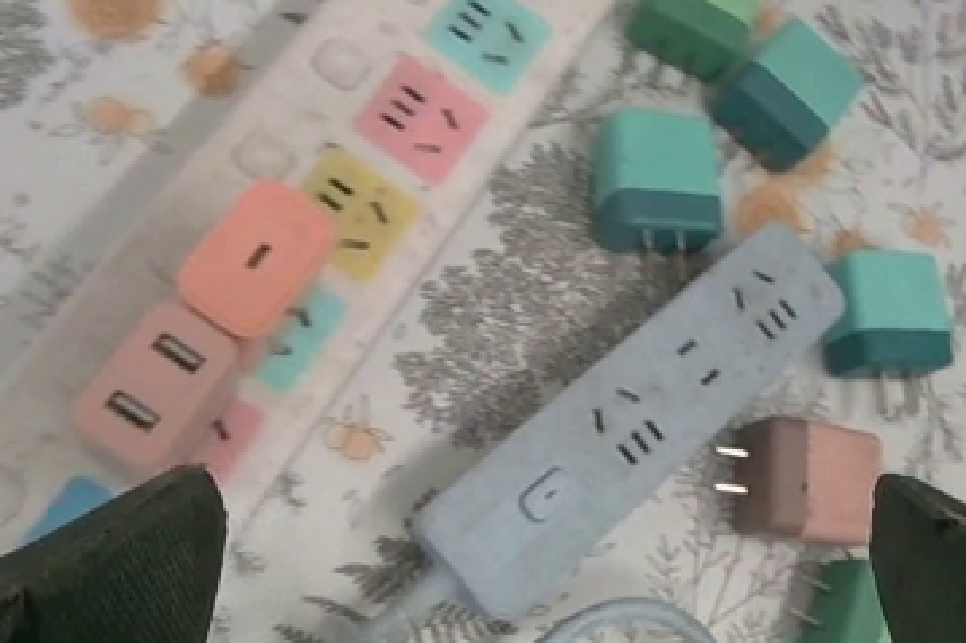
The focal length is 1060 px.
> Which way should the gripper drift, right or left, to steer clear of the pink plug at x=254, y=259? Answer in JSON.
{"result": "right"}
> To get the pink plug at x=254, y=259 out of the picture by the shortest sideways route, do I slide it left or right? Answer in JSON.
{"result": "left"}
